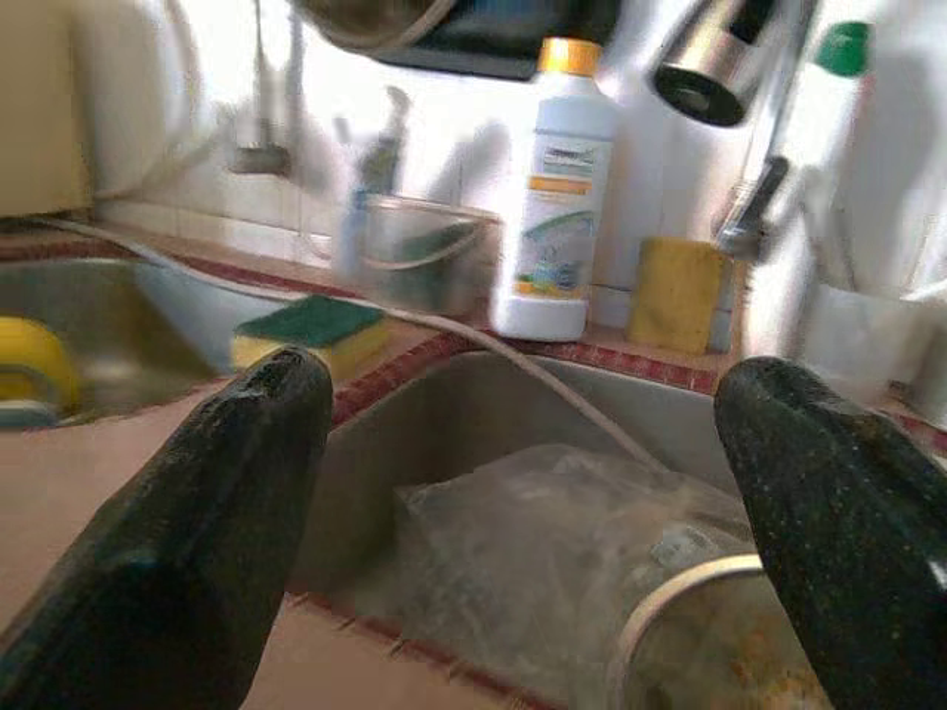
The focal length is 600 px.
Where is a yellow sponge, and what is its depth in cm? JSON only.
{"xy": [344, 333], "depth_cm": 38.3}
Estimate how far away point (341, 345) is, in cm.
37.1
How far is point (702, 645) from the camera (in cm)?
35.9
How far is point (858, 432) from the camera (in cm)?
7.1
